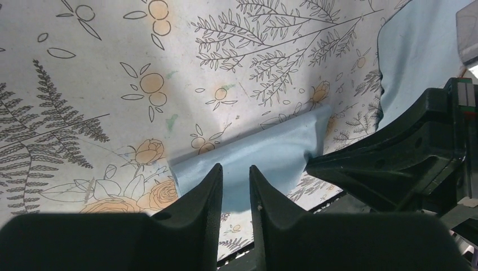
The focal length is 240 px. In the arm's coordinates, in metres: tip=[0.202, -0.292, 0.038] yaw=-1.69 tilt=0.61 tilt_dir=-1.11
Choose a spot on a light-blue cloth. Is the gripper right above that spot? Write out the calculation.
Light-blue cloth: pixel (278, 149)
Where the gripper would land: (214, 143)
Error right in the picture ≈ 0.054 m
Error up in the picture ≈ -0.020 m
Picture right, in the arm's axes = (cos(yaw), sin(yaw)) = (cos(-1.69), sin(-1.69)) = (-0.119, -0.993)
Picture up, in the arm's axes = (-sin(yaw), cos(yaw)) = (0.993, -0.119)
Move = error right × picture right + error up × picture up = 0.054 × (-0.119, -0.993) + (-0.020) × (0.993, -0.119) = (-0.026, -0.051) m
Target = tip + move = (0.202, -0.292) + (-0.026, -0.051) = (0.176, -0.343) m
Distance to move = √((-0.026)² + (-0.051)²) = 0.057 m
Lined up (within 0.02 m)? 0.057 ≥ 0.02, so no
